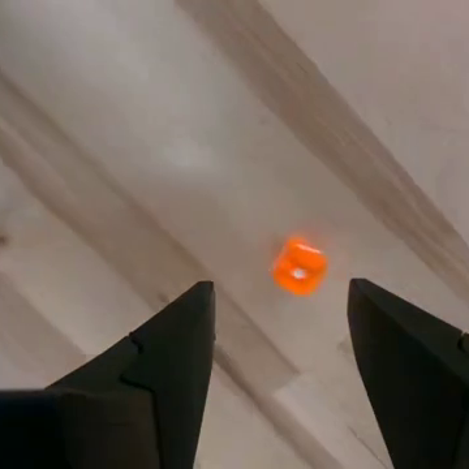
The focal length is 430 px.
gripper opening for the tiny orange die: 18 mm
the tiny orange die depth value: 148 mm
